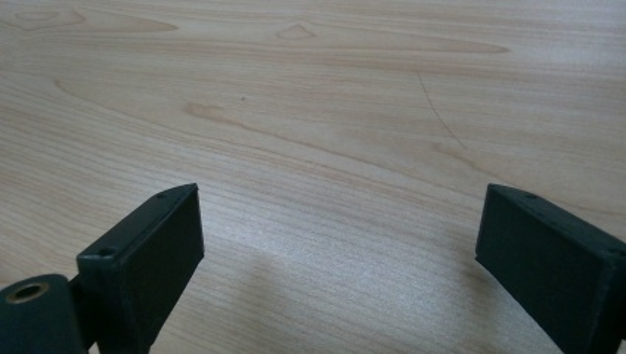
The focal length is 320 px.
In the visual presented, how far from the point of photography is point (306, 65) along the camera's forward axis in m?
0.16

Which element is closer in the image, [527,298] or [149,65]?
[527,298]

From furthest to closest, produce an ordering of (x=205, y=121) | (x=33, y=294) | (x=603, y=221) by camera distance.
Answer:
1. (x=205, y=121)
2. (x=603, y=221)
3. (x=33, y=294)

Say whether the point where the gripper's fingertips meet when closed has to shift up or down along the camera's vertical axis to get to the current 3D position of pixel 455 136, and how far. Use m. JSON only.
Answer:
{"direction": "up", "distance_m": 0.023}

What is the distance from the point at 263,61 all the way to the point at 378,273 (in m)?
0.12

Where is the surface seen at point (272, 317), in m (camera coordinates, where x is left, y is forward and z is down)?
(0.014, 0.109, 0.048)

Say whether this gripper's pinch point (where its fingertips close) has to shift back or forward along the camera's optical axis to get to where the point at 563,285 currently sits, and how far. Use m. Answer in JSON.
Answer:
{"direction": "back", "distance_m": 0.047}

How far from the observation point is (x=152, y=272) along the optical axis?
0.07 meters

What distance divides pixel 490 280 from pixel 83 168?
17.7cm

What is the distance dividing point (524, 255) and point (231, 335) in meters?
0.09

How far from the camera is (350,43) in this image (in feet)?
0.53

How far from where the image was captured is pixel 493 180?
119mm

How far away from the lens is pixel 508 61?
142 mm

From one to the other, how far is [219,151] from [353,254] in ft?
0.24

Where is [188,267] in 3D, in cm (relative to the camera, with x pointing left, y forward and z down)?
(3.3, 8.4, 2.4)

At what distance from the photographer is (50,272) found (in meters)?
0.13

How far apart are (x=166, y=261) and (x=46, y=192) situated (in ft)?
0.38

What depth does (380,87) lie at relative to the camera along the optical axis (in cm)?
14.6

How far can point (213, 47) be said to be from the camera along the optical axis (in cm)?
17.5

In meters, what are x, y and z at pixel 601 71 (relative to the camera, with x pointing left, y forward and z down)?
(-0.121, 0.133, -0.044)

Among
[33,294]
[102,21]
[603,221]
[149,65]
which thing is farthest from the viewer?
[102,21]

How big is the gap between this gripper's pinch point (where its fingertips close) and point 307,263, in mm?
27

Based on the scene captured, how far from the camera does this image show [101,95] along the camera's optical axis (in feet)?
0.56

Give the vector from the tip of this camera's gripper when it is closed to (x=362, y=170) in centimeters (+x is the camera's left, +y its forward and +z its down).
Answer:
(-1.1, 1.6, -0.9)

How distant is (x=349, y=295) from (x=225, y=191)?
0.07m

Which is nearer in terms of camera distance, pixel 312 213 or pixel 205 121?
pixel 312 213

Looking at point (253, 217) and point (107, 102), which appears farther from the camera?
point (107, 102)
